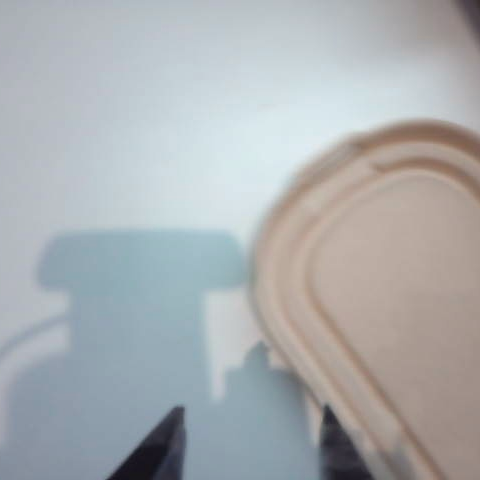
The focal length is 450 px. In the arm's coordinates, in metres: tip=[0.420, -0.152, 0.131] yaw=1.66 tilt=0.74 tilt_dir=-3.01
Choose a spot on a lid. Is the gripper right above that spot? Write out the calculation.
Lid: pixel (430, 299)
Where the gripper would land: (282, 387)
Offset right in the picture ≈ 0.061 m
Offset up in the picture ≈ 0.038 m
Picture right, in the arm's axes = (cos(yaw), sin(yaw)) = (cos(1.66), sin(1.66)) = (-0.089, 0.996)
Picture up, in the arm's axes = (-sin(yaw), cos(yaw)) = (-0.996, -0.089)
Move = offset right · picture right + offset up · picture up = 0.061 · (-0.089, 0.996) + 0.038 · (-0.996, -0.089) = (-0.043, 0.057) m
Goal = tip + move = (0.420, -0.152) + (-0.043, 0.057) = (0.377, -0.095) m
Length of the move = √((-0.043)² + 0.057²) = 0.071 m
Lined up (within 0.02 m)? 0.071 ≥ 0.02, so no
